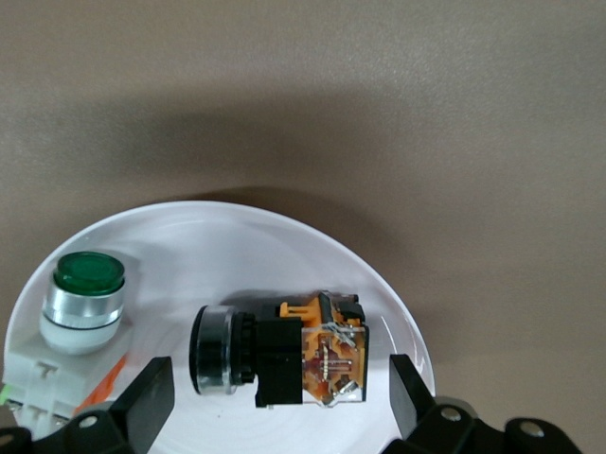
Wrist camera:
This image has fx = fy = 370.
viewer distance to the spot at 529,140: 5.6 inches
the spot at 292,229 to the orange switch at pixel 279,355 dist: 1.9 inches
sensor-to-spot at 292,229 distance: 5.7 inches
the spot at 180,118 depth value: 5.8 inches
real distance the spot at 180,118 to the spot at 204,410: 5.6 inches
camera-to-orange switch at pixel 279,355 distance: 5.6 inches
